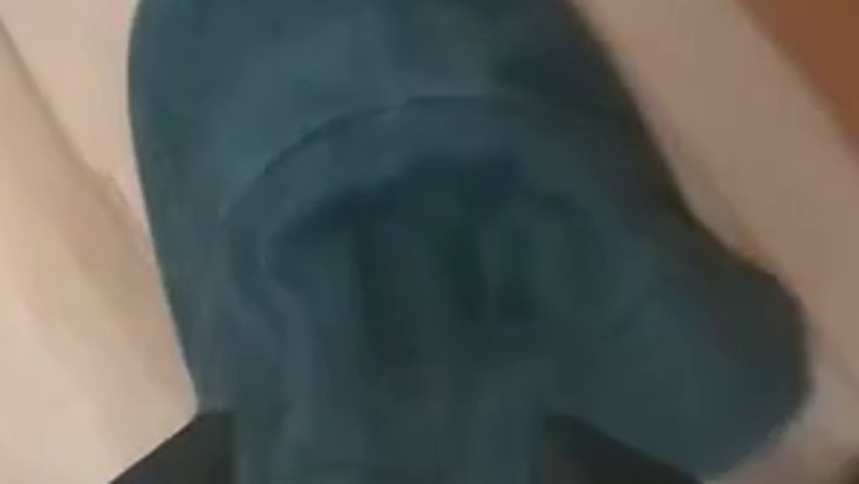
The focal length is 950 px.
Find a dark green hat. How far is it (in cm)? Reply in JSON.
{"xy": [449, 272], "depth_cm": 26.0}
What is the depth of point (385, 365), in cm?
26.3
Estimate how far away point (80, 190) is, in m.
0.328
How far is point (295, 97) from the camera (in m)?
0.273
